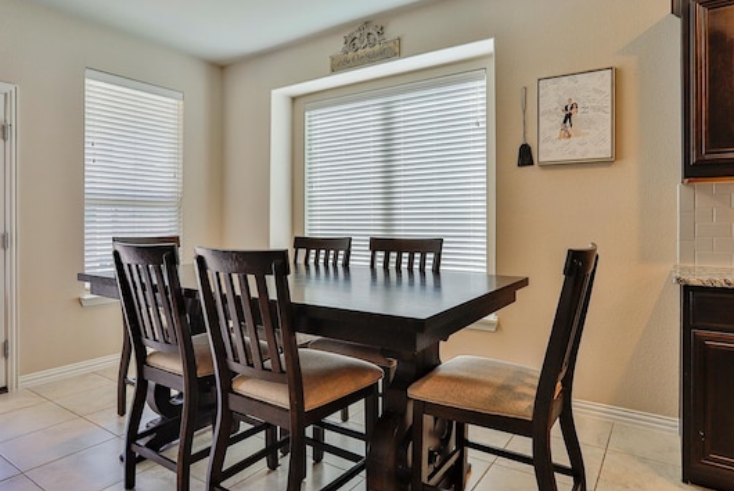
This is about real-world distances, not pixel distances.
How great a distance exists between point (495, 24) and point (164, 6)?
226 cm

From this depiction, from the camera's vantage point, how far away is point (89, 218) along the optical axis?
364cm

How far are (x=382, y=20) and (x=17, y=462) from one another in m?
3.43

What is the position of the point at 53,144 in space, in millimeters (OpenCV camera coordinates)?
(-2229, -715, 3367)

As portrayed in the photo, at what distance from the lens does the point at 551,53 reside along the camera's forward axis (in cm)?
284

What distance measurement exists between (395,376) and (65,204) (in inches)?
116

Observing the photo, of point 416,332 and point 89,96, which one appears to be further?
point 89,96

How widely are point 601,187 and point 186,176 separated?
3.37m

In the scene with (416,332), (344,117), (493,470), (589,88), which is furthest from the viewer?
(344,117)

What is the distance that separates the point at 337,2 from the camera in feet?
10.6

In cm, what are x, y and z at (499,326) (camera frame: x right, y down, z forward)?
(86, 52, 312)

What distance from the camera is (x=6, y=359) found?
126 inches

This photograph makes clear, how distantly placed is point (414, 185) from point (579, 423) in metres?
1.97

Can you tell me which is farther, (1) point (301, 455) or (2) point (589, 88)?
(2) point (589, 88)

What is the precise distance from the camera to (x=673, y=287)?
2.57m

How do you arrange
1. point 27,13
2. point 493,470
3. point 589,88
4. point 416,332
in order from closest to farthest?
1. point 416,332
2. point 493,470
3. point 589,88
4. point 27,13

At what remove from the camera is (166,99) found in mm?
4091

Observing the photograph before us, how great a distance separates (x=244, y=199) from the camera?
444 centimetres

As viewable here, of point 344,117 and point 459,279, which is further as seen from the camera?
point 344,117

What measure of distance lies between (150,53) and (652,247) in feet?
13.0

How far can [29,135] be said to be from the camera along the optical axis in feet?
10.6

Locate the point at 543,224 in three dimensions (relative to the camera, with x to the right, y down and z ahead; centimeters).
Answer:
(107, -13, 291)

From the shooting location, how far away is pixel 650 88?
2569 millimetres
